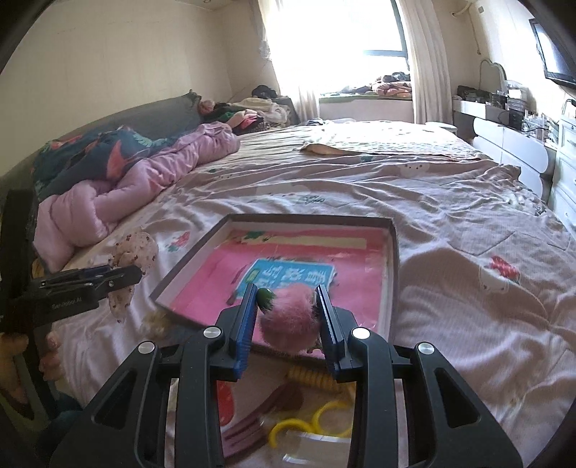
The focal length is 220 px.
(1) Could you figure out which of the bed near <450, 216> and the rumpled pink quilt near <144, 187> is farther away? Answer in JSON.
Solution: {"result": "rumpled pink quilt"}
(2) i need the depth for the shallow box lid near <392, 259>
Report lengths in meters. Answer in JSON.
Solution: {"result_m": 0.256}
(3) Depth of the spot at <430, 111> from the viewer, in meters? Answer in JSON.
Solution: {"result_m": 1.824}
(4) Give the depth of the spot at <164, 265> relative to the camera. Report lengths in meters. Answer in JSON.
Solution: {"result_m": 0.363}
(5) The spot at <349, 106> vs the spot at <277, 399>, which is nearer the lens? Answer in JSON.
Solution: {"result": "spot at <277, 399>"}
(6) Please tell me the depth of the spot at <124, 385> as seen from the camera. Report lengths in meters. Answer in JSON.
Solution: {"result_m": 0.043}
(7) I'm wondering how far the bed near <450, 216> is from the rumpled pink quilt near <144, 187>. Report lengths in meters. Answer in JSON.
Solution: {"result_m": 0.965}
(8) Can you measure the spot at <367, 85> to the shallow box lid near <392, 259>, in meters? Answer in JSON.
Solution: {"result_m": 2.889}
